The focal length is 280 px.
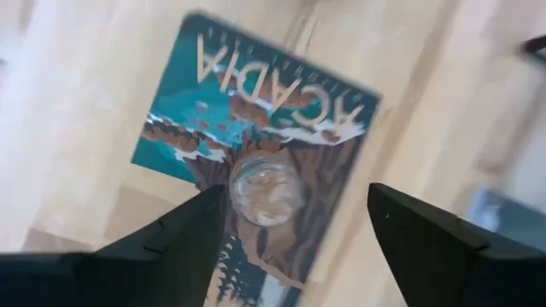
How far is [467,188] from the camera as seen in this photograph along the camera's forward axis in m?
0.24

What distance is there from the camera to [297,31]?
0.20 metres

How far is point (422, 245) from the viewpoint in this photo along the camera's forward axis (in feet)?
0.25

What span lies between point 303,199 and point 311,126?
0.182 feet

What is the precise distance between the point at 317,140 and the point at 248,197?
83 millimetres

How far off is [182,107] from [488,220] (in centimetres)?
26.5

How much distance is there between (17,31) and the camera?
0.586 feet

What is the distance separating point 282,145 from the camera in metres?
0.20

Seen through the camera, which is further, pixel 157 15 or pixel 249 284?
pixel 249 284

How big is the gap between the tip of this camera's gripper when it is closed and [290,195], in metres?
0.04

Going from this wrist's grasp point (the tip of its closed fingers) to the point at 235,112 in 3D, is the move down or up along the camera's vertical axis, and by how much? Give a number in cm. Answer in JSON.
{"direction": "up", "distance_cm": 4.7}

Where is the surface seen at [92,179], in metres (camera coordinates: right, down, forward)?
(-0.126, 0.019, 0.195)

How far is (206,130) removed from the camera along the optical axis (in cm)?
19.4

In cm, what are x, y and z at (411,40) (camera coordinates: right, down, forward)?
(10.9, -8.8, 21.7)

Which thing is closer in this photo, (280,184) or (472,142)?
(280,184)

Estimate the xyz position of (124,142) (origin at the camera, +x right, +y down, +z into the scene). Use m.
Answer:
(-0.102, -0.007, 0.194)

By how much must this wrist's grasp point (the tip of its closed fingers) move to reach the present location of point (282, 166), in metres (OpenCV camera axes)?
(-0.005, -0.011, 0.043)

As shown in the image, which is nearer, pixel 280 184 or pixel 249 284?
pixel 280 184

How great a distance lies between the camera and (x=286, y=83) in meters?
0.20

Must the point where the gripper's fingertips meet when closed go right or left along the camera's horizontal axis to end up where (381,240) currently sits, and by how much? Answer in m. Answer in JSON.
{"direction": "right", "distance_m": 0.028}

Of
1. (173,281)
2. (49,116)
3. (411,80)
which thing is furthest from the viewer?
(411,80)

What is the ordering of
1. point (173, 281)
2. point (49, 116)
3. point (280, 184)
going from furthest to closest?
point (49, 116) → point (280, 184) → point (173, 281)

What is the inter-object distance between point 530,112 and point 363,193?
164 millimetres

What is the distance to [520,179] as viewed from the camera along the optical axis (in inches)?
9.60

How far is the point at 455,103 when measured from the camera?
0.23 meters

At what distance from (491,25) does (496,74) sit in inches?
1.57

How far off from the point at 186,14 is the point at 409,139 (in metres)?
0.19
